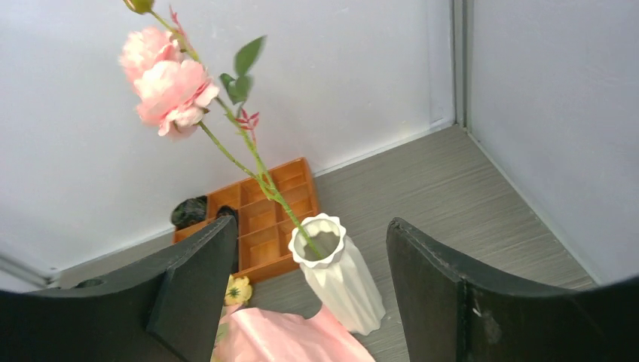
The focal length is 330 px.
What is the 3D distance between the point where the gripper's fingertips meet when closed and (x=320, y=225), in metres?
0.256

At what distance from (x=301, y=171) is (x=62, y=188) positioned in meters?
0.537

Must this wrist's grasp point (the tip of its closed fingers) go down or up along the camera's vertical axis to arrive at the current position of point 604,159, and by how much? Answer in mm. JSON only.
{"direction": "up", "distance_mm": 50}

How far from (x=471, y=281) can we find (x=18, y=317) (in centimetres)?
8.3

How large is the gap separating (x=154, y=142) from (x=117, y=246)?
1.208 ft

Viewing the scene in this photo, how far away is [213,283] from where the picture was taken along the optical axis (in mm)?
119

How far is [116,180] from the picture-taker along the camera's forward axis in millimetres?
734

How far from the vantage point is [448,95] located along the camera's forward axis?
0.731 m

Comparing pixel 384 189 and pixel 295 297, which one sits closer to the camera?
pixel 295 297

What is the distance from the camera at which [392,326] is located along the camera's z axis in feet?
1.700

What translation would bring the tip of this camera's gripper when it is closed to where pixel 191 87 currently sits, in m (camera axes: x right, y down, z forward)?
(-0.107, -0.104, 0.137)

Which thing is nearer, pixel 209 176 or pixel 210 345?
pixel 210 345

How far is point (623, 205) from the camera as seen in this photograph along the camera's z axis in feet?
1.306

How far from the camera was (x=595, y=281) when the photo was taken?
0.467m

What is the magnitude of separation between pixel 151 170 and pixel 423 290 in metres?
0.754

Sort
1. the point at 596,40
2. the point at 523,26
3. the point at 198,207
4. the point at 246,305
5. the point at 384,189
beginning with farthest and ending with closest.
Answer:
1. the point at 198,207
2. the point at 384,189
3. the point at 246,305
4. the point at 523,26
5. the point at 596,40

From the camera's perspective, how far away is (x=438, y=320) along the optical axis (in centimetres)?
8.8

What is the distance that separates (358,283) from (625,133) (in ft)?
1.150

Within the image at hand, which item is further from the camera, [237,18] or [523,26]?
[237,18]

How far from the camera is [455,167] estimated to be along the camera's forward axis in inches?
26.67

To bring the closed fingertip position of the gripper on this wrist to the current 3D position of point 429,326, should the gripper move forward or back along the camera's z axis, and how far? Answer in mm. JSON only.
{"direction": "back", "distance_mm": 54}

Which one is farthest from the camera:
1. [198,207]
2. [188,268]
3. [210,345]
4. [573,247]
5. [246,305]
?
[198,207]

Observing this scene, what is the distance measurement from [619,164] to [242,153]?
642 mm

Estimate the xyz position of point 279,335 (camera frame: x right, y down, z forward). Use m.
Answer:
(-0.054, 0.221, 0.476)

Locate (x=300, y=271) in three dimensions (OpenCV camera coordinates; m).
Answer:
(-0.030, 0.169, 0.637)

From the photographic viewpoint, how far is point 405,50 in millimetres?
643

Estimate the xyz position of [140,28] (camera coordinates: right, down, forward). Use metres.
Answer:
(-0.290, -0.260, 0.535)
